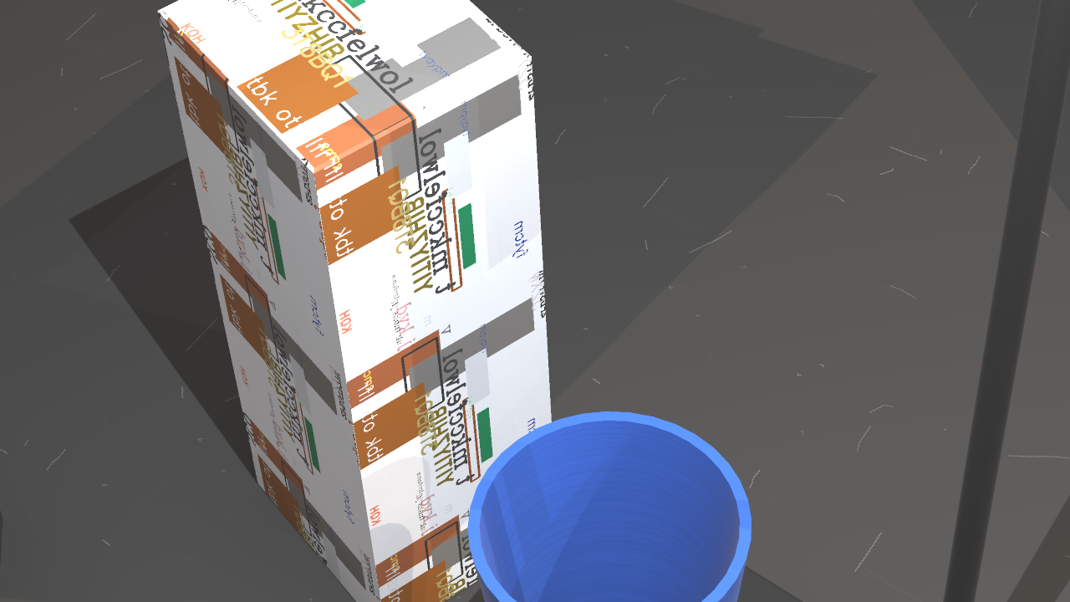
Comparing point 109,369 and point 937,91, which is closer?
point 109,369

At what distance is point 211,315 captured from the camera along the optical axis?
0.806 m

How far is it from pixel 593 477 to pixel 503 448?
2.15 inches

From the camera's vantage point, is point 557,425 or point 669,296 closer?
point 557,425

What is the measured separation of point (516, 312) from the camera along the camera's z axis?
25.75 inches

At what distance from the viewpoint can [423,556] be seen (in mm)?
702

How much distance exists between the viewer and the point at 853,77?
86.9 cm

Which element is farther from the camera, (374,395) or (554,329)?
(554,329)

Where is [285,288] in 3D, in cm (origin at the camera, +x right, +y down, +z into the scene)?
(-6.6, -0.3, 63.0)

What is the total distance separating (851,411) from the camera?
0.769m

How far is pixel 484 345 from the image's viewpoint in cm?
65.4

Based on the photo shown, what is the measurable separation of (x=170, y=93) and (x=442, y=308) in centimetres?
28.1

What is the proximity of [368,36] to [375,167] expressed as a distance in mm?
38

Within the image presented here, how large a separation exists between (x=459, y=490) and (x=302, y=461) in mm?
48

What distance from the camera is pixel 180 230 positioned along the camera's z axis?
832 mm

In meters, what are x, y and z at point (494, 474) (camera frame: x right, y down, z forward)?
(-0.011, 0.045, 0.620)

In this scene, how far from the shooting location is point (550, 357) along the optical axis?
0.788 metres

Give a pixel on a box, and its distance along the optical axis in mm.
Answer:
[370,263], 601 mm
